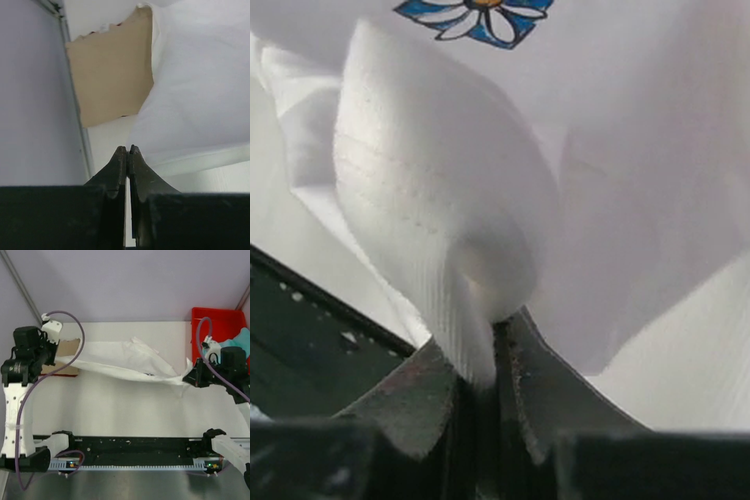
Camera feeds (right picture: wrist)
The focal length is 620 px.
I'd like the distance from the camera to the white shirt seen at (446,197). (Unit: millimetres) 92 mm.
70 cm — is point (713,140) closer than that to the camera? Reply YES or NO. YES.
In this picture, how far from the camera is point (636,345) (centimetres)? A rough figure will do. 40 cm.
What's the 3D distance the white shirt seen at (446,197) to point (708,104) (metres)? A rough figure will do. 0.30 m.
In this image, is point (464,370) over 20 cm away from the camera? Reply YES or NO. NO.
